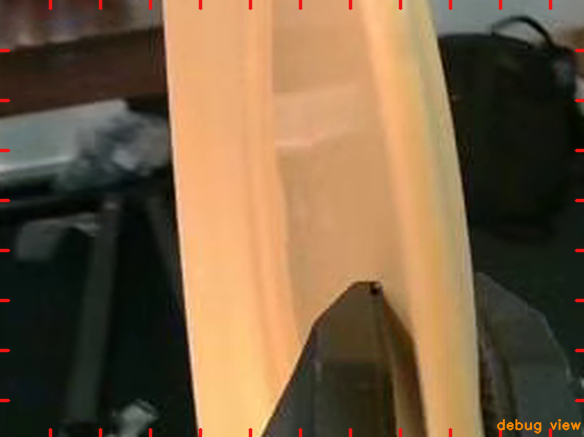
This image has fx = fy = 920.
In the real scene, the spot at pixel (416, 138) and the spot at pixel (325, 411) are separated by 0.025 meters, point to point.
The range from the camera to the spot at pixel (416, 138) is 0.070 meters.
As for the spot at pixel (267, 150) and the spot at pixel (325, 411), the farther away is the spot at pixel (267, 150).
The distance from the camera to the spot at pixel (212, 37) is 0.187 meters.
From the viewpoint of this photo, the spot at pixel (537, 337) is 0.086 meters away.
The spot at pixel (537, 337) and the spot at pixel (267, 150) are 0.094 meters apart.
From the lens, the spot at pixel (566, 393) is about 0.079 meters away.
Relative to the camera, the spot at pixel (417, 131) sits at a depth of 0.070 meters.
